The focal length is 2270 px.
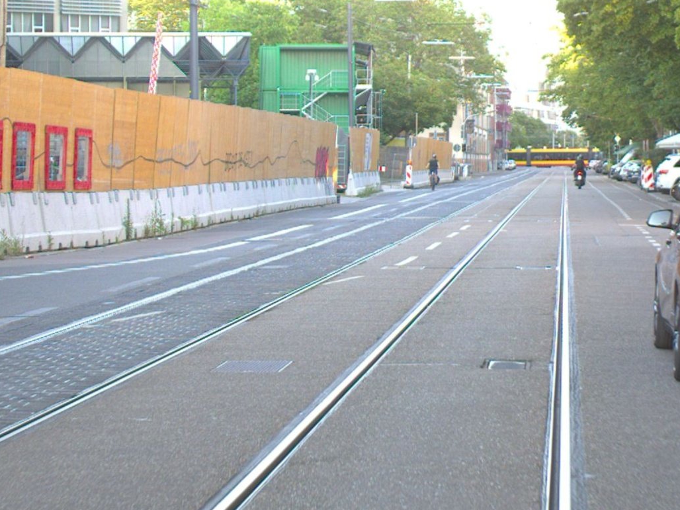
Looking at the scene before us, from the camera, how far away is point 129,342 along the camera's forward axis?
62.0ft

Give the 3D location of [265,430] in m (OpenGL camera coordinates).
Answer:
(-0.41, -0.97, -12.66)

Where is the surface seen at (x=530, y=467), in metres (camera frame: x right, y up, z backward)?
(0.93, -1.03, -11.13)

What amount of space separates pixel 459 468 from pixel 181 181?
128ft

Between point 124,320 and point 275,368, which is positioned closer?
point 275,368

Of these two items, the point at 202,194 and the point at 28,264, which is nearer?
the point at 28,264

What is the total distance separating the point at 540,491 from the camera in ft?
34.2

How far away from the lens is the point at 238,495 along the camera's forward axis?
34.4 feet

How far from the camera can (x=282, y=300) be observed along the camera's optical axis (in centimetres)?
2407

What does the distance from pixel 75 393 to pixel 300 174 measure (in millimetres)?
55426

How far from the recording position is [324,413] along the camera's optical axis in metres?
13.5

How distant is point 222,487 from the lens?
34.6 feet

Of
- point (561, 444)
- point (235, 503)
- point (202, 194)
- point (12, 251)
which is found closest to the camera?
point (235, 503)

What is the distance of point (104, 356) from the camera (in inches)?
689

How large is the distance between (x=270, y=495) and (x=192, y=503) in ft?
2.22

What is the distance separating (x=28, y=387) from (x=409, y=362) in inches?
122

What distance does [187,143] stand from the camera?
4980 centimetres

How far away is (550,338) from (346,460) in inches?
306

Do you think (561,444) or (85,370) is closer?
(561,444)

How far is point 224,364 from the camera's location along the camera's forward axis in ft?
55.0

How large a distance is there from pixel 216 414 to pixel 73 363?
363 cm

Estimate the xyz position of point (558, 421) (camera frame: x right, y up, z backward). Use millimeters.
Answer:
(1253, -949, -12981)

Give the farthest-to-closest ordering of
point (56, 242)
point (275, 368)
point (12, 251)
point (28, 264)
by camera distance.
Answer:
1. point (56, 242)
2. point (12, 251)
3. point (28, 264)
4. point (275, 368)
